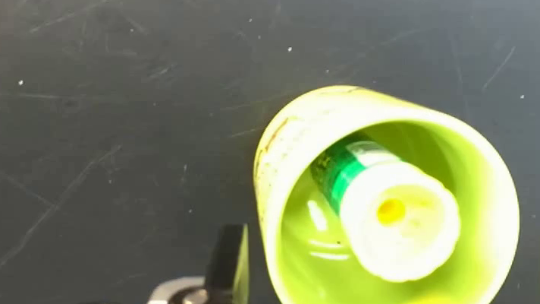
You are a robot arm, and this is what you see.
Estimate the camera's range to the surface at <425, 258>.
Looking through the camera, the surface at <425, 258> is about 16.2 centimeters away.
In terms of depth, which comes first from the camera: the mug at pixel <481, 255> or the surface at <530, 232>?
From the camera's viewpoint, the closer of the mug at pixel <481, 255> and the surface at <530, 232> is the mug at pixel <481, 255>.
